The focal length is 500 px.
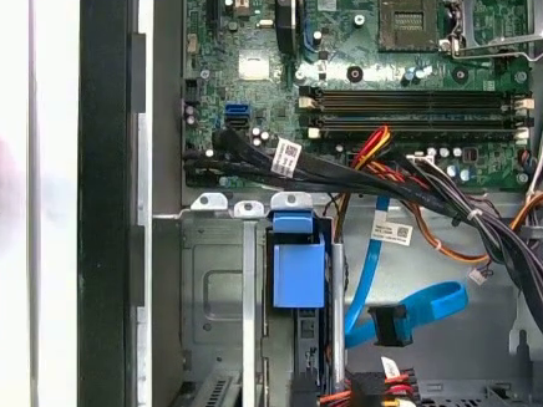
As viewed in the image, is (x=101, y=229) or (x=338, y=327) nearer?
(x=101, y=229)

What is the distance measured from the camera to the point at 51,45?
0.378 meters

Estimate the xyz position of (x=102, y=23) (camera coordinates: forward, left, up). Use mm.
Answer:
(194, 65, 70)

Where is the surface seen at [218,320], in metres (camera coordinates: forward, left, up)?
(0.360, 0.038, -0.085)

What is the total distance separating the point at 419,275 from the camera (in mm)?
357

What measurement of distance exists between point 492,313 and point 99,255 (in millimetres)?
286

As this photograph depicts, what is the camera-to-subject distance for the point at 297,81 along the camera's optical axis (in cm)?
34.9

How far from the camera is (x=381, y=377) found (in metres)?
0.155

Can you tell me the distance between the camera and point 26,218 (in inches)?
14.83

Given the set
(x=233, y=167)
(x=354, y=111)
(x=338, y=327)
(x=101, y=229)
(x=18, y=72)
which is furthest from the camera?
(x=18, y=72)

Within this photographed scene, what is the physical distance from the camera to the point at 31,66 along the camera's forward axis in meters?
0.379

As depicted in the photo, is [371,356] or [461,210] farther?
[371,356]

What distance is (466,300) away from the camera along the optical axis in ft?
0.653

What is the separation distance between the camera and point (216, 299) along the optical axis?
1.183ft

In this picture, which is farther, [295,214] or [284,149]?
[284,149]

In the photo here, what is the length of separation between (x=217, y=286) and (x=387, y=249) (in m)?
0.127

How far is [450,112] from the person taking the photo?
336 mm

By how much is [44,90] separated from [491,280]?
0.361m

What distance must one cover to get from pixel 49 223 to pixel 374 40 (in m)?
0.272

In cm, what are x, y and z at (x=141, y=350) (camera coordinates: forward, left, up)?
(19.7, 5.1, -5.8)

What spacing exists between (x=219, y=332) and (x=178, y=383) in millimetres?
46

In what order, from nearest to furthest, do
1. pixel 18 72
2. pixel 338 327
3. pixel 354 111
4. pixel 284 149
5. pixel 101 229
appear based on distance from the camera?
pixel 101 229 < pixel 338 327 < pixel 284 149 < pixel 354 111 < pixel 18 72

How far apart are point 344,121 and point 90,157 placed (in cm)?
19.2
